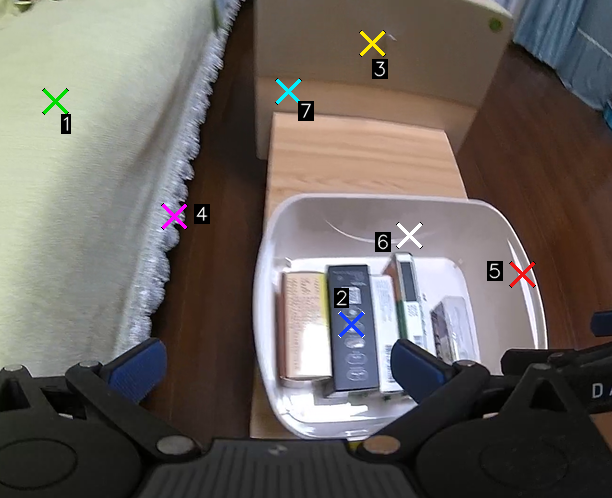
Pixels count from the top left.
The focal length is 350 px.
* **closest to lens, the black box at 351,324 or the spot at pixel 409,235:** black box at 351,324
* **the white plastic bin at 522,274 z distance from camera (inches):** 13.3
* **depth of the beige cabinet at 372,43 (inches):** 18.0
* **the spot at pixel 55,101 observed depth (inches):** 10.6
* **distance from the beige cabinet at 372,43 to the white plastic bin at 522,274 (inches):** 15.0
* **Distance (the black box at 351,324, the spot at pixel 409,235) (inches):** 5.9
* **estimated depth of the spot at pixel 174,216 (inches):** 20.7
